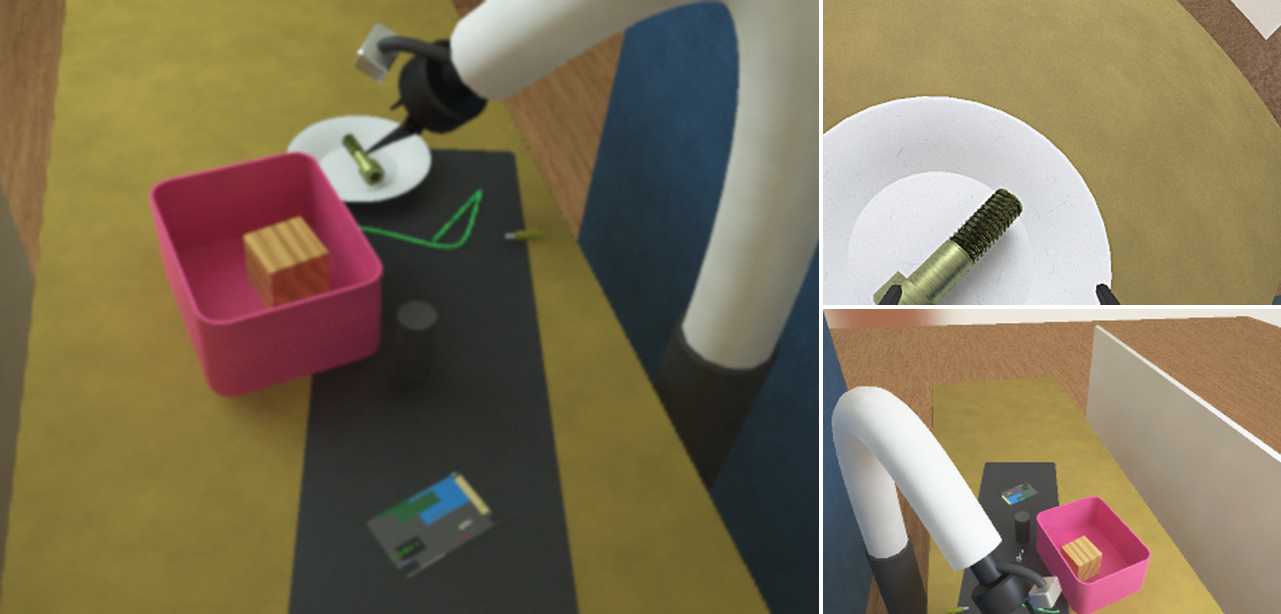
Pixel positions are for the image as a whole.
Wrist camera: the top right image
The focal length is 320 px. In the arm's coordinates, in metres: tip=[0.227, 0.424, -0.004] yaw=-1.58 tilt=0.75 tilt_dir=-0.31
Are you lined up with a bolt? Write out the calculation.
Bolt: at (949, 264)
Where the gripper would land if lowered straight down: (971, 297)
Error right in the image ≈ -0.013 m
Error up in the image ≈ 0.012 m
Image right, in the arm's axes = (cos(yaw), sin(yaw)) = (cos(-1.58), sin(-1.58)) = (-0.009, -1.000)
Image up, in the arm's axes = (-sin(yaw), cos(yaw)) = (1.000, -0.009)
Move = error right × image right + error up × image up = -0.013 × (-0.009, -1.000) + 0.012 × (1.000, -0.009) = (0.012, 0.013) m
Target = tip + move = (0.227, 0.424) + (0.012, 0.013) = (0.239, 0.437) m
Distance to move = √(0.012² + 0.013²) = 0.018 m
Lined up (within 0.02 m)? 0.018 < 0.02, so yes
